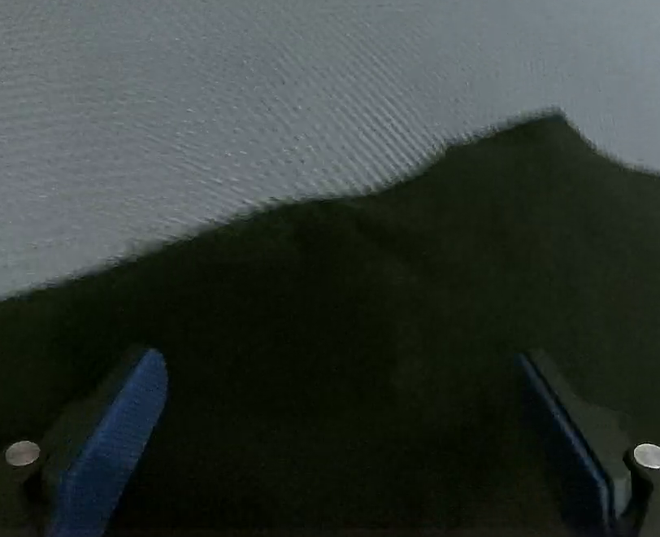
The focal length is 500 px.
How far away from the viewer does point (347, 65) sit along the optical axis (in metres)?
0.244

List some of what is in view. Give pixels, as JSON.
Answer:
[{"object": "black pants", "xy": [373, 281]}, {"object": "grey mesh mattress", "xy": [89, 69]}]

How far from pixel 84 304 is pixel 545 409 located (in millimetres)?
131

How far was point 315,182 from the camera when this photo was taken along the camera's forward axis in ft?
0.682

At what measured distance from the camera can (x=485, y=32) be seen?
305mm

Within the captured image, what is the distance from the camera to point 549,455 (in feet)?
0.303

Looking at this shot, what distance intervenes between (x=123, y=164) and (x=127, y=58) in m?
0.059

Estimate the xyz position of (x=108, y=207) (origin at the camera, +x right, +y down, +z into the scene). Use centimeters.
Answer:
(-8.3, -2.1, 17.3)

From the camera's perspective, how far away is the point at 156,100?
198 millimetres

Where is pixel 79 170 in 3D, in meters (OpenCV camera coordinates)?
(-0.097, -0.036, 0.174)

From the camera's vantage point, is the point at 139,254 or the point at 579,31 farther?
the point at 579,31

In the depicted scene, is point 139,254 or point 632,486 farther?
point 139,254

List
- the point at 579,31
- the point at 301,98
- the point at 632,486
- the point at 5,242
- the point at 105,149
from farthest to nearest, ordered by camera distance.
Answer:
the point at 579,31
the point at 301,98
the point at 105,149
the point at 5,242
the point at 632,486

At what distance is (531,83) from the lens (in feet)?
0.977

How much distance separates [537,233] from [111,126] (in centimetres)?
19.0

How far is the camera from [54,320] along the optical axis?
13.7cm

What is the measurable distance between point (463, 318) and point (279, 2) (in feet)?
0.636

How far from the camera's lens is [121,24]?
8.14 inches
